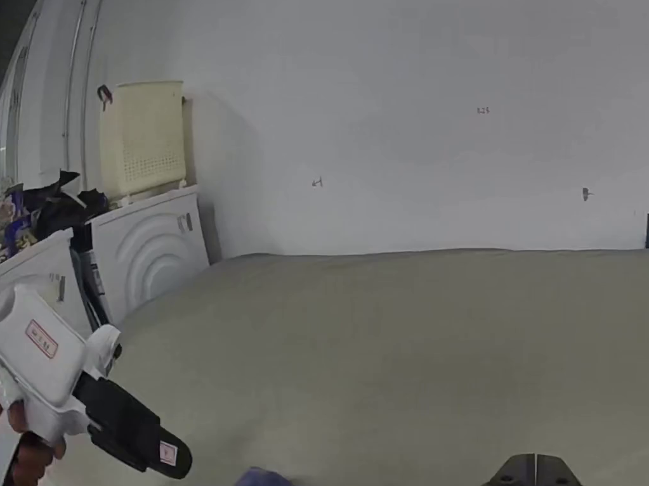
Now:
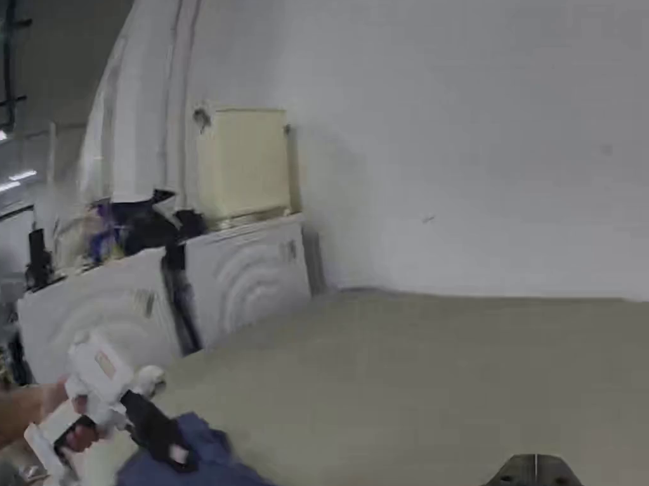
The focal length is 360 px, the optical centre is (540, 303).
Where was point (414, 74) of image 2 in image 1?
[307, 41]
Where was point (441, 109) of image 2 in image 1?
[330, 74]
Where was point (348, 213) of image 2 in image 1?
[241, 182]
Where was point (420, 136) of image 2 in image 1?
[310, 101]
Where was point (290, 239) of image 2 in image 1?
[187, 210]
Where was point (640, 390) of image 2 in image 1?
[501, 319]
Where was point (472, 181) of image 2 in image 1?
[357, 143]
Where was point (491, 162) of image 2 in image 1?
[375, 124]
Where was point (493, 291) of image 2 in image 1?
[378, 248]
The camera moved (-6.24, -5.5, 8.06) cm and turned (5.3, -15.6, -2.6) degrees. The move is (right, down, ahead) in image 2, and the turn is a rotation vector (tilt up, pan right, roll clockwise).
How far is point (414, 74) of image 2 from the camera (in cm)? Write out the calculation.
Same point in image 1: (307, 41)
Lens distortion: too large to triangulate
Estimated depth ≈ 111.0 cm
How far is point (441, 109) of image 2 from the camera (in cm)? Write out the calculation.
Same point in image 1: (330, 74)
Lens distortion: too large to triangulate
Estimated depth ≈ 112.7 cm
